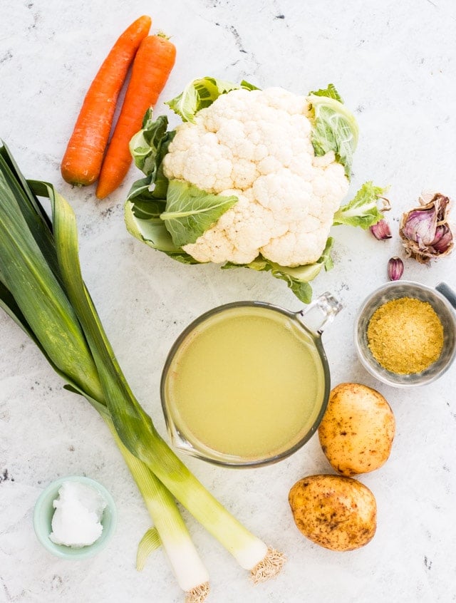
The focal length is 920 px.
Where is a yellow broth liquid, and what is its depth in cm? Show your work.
Location: (246, 383)
Edges: (169, 406), (320, 359)
Span in the image = √((320 − 169)² + (406 − 359)²) = 158 px
Actual span ≈ 13.7 cm
Depth = focal length × actual span ÷ span in the image = 920 × 13.7 ÷ 158 = 79.8 cm
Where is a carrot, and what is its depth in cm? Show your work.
Location: (100, 109)
Edges: (70, 183), (143, 15)
Span in the image = √((143 − 70)² + (183 − 15)²) = 183 px
Actual span ≈ 17.4 cm
Depth = focal length × actual span ÷ span in the image = 920 × 17.4 ÷ 183 = 87.5 cm
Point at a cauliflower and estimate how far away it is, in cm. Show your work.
Location: (249, 180)
Edges: (138, 180), (382, 189)
Span in the image = √((382 − 138)² + (189 − 180)²) = 244 px
Actual span ≈ 21.3 cm
Depth = focal length × actual span ÷ span in the image = 920 × 21.3 ÷ 244 = 80.3 cm
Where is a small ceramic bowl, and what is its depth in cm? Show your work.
Location: (48, 512)
Edges: (33, 514), (115, 527)
Span in the image = √((115 − 33)² + (527 − 514)²) = 83 px
Actual span ≈ 7.5 cm
Depth = focal length × actual span ÷ span in the image = 920 × 7.5 ÷ 83 = 83.1 cm
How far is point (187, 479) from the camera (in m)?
0.857
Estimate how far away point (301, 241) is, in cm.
81.1
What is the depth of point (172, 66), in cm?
87.7
